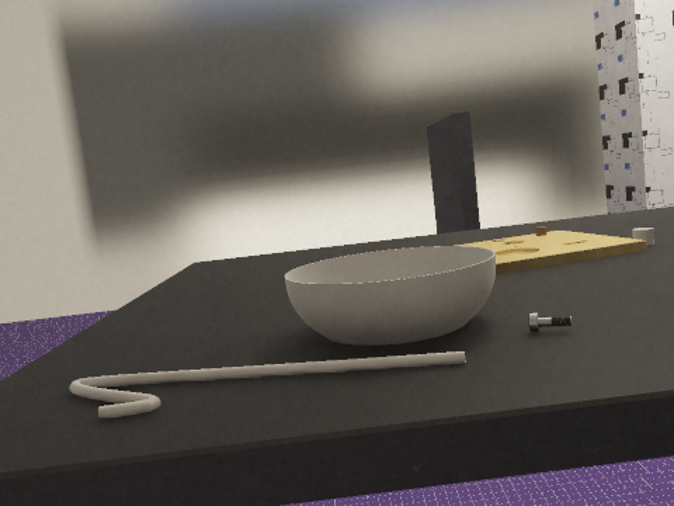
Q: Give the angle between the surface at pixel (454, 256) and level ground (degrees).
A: 85
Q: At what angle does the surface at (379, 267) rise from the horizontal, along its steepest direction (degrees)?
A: 79
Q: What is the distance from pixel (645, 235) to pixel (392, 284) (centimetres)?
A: 39.1
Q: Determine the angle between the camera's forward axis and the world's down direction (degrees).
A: 83
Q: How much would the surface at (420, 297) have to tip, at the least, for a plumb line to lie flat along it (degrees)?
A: 10
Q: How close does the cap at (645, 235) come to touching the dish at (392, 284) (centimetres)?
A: 26.8
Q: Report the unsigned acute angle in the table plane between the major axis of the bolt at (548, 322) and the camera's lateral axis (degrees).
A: 23
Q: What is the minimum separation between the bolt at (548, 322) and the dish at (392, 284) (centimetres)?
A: 3.1
